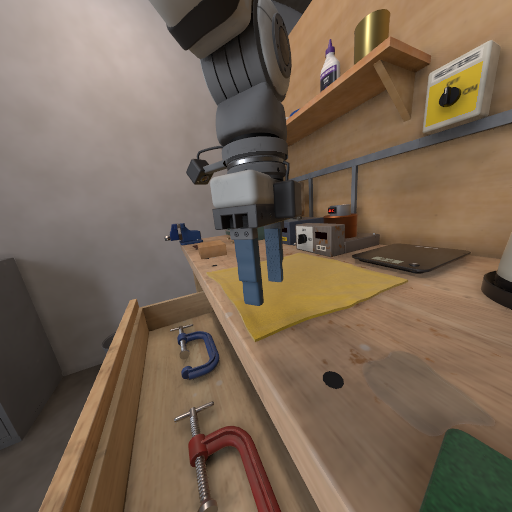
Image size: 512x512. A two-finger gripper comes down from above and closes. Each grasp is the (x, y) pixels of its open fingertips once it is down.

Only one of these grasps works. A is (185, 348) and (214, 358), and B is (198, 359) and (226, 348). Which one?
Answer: B

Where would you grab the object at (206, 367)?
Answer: [[178, 361], [217, 345]]

